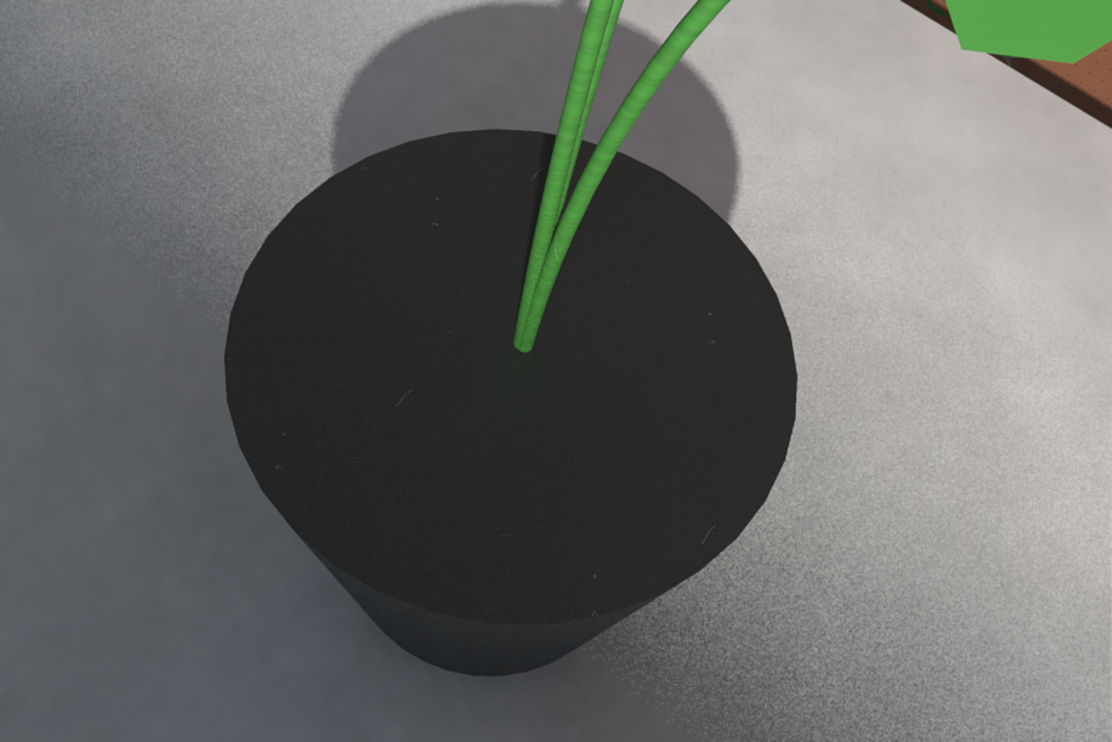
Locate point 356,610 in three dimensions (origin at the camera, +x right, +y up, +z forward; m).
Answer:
(-0.067, -0.081, 0.366)

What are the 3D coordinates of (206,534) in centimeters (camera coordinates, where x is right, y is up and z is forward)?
(-12.0, -5.6, 37.3)

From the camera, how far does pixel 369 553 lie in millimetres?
242

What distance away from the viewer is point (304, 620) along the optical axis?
1.188 feet

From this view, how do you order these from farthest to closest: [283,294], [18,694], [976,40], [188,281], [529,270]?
1. [188,281]
2. [18,694]
3. [283,294]
4. [529,270]
5. [976,40]

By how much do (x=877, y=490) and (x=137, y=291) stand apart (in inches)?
11.55

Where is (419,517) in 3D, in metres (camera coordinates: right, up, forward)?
(-0.031, -0.033, 0.247)

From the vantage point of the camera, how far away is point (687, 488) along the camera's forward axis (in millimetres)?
258

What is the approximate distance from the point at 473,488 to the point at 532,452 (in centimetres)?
1.7

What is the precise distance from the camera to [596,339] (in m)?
0.28

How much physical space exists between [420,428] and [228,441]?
158mm

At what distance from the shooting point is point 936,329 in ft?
1.48

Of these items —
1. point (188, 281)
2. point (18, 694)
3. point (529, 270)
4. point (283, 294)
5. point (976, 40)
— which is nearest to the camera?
point (976, 40)

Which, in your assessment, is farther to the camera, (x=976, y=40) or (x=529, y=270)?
(x=529, y=270)

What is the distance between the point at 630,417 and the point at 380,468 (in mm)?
62

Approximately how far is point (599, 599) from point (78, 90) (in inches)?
13.89

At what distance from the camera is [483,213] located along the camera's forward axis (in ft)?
0.96

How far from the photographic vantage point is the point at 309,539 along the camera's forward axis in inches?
9.52

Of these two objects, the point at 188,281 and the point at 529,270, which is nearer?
the point at 529,270

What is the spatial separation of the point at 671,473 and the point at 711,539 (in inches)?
0.73

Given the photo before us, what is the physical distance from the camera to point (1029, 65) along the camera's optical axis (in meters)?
0.69

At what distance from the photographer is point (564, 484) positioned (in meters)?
0.26
